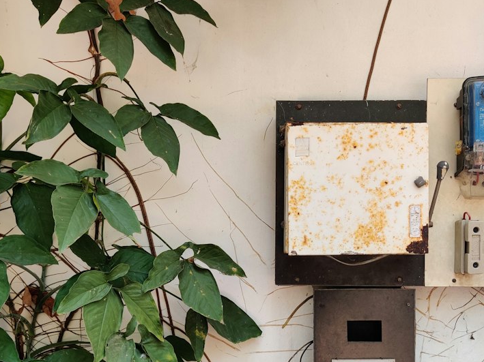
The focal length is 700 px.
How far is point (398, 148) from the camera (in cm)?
128.8
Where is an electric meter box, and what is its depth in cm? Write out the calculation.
Location: (356, 189)
Edge pixels: (285, 195), (424, 183)
Size in pixels = √((424 − 285)² + (195 − 183)²) = 140 px
True size ≈ 25.8 cm
Distance from the camera = focal length × true size / size in pixels = 700 × 25.8 / 140 = 129.0 cm
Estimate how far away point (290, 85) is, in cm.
143.7
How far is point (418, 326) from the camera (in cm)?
144.2
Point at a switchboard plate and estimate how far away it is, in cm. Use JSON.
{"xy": [364, 343], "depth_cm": 140.2}
